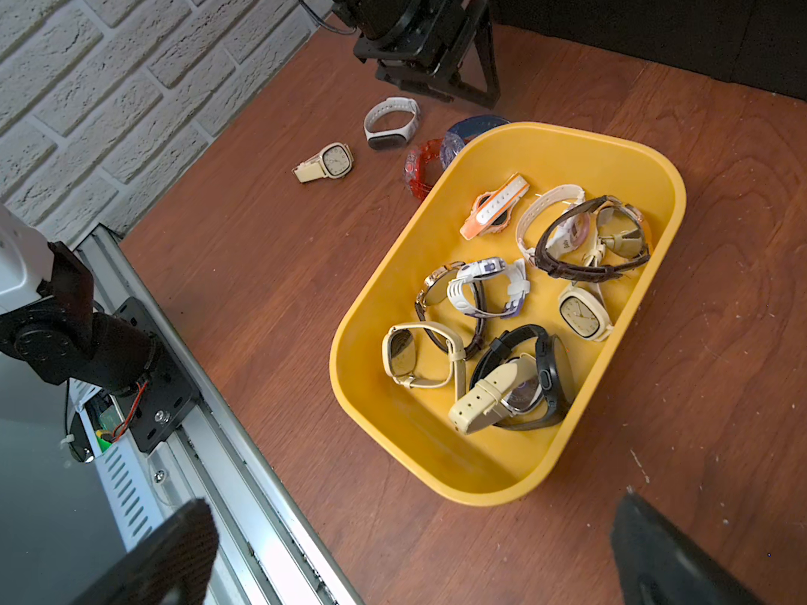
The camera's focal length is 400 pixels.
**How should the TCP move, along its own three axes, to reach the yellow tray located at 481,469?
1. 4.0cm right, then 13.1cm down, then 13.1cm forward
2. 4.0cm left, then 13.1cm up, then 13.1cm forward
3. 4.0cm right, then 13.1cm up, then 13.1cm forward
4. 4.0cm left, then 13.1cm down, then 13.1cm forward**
1

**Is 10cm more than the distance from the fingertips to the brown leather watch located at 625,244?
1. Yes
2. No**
2

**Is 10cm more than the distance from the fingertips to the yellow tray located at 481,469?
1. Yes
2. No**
2

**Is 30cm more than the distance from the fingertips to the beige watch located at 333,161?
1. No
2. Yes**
1

